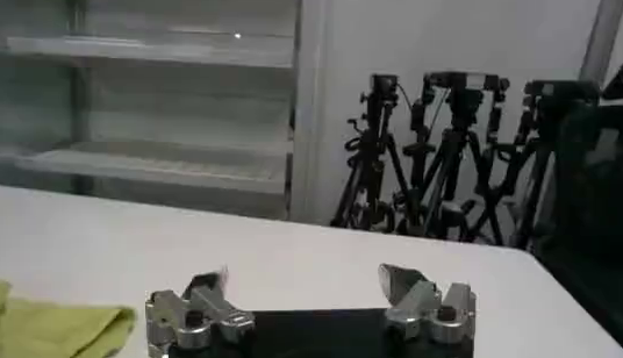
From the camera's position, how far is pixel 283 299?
443 millimetres

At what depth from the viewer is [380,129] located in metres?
1.141

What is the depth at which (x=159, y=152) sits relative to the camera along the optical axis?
1427 millimetres

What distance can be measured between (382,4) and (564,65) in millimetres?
754

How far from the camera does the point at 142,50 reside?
112.1 centimetres

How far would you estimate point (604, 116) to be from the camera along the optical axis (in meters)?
0.856

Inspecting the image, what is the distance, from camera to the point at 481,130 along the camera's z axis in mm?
1516

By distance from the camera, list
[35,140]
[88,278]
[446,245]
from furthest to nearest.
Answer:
[35,140] > [446,245] > [88,278]

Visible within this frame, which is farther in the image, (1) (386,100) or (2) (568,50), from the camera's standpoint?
(2) (568,50)

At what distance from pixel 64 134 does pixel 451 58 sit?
1564 mm

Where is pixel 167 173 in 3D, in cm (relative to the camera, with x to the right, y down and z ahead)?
(-45.4, -1.6, 120.0)

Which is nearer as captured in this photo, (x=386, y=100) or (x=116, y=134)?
(x=386, y=100)

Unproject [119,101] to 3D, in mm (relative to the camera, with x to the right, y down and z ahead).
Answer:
(-782, -313, 1545)

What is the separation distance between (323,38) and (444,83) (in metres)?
0.582

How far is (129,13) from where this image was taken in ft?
4.846

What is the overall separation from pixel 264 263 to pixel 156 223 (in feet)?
0.726

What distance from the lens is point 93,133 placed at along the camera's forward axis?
1584 millimetres
